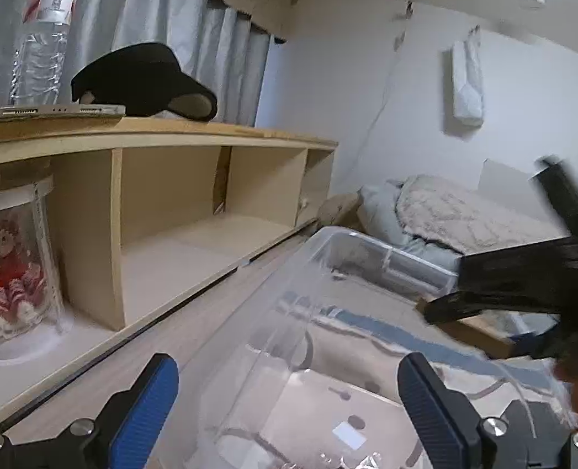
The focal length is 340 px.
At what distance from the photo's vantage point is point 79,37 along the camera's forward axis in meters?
0.485

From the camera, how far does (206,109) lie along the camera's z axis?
1.551 feet

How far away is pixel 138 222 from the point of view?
73.2 cm

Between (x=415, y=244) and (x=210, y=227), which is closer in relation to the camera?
(x=415, y=244)

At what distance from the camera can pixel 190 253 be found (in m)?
0.726

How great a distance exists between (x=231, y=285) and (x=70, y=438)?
0.619 m

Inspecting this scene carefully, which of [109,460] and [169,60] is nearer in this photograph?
[109,460]

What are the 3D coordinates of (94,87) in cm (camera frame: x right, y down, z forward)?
(-27.9, -22.2, 40.2)

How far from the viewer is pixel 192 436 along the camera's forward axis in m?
0.098

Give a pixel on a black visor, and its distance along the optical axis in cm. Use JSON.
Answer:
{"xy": [145, 81], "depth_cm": 40.8}

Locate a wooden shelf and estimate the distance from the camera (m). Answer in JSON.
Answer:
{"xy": [178, 133], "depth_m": 0.434}

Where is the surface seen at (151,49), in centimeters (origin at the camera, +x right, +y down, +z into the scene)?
(-19.8, -27.7, 41.6)

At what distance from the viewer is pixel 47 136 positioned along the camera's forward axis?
0.815 ft

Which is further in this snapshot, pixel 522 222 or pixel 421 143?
pixel 421 143

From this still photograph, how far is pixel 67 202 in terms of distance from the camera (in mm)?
384

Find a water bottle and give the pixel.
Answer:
(46, 29)

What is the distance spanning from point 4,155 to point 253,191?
0.848 m

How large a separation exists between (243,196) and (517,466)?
3.421 feet

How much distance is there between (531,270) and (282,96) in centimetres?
130.0

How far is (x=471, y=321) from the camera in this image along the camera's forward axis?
21.4cm
